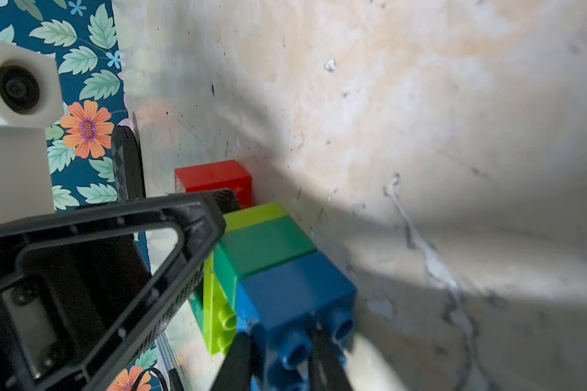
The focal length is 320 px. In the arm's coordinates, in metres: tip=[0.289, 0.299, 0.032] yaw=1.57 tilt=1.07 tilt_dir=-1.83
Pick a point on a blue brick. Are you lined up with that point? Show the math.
Blue brick: pixel (289, 294)
Where the gripper would land, going straight down: (337, 319)
Offset right in the image ≈ 0.001 m
Offset up in the image ≈ 0.016 m
Image right, in the arm's axes = (cos(yaw), sin(yaw)) = (cos(1.57), sin(1.57)) = (0.001, 1.000)
Image up, in the arm's axes = (-sin(yaw), cos(yaw)) = (-1.000, 0.001)
Move = offset right * image right + offset up * image up = 0.001 * (0.001, 1.000) + 0.016 * (-1.000, 0.001) = (-0.016, 0.001) m
New position = tip + move = (0.289, 0.299) + (-0.016, 0.001) = (0.273, 0.300) m
Distance to move = sqrt((-0.016)^2 + 0.001^2) = 0.016 m
Lined up (within 0.02 m)? 0.016 < 0.02, so yes
